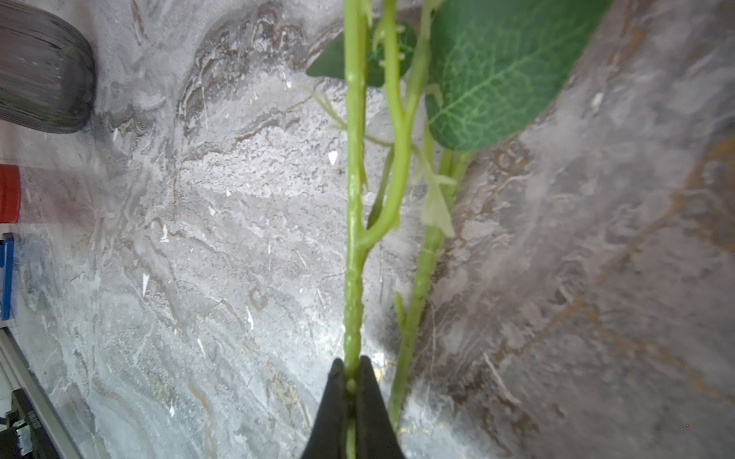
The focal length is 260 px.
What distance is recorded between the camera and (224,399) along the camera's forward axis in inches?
6.42

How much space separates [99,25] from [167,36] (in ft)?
0.453

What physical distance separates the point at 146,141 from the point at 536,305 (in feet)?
0.898

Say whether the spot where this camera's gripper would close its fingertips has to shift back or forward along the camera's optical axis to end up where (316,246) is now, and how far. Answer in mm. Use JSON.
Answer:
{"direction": "forward", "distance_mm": 31}

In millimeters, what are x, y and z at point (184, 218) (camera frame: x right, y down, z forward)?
(-119, -5, 182)

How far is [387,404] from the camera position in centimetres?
10.9

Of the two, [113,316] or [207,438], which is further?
[113,316]

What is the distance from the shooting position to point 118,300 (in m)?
0.237

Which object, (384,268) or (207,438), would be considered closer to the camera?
(384,268)

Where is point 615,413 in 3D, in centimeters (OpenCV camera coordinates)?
(7.7, 5.1, 7.5)

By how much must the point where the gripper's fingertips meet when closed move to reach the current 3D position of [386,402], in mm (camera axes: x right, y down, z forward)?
(14, 20, 14)

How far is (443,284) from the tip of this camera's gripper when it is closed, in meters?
0.045

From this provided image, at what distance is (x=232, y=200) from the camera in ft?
0.514

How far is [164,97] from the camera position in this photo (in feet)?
0.637

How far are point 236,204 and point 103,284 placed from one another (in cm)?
21.2

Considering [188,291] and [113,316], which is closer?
[188,291]

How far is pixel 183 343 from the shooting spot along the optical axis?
18.5 cm

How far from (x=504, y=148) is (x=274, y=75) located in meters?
0.119

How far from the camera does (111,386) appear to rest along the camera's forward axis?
9.75 inches

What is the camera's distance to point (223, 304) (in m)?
0.162

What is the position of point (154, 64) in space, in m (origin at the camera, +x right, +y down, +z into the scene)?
(-0.155, -0.118, 0.201)

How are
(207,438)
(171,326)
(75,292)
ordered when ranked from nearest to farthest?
(207,438)
(171,326)
(75,292)

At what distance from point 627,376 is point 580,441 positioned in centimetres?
2.4

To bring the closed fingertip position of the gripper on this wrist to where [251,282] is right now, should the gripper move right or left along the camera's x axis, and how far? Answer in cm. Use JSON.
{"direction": "left", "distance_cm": 6.0}

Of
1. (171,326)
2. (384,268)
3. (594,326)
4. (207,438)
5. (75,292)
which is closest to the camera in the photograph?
(594,326)

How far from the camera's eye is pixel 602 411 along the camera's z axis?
0.250ft

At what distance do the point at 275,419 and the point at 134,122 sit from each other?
0.244 metres
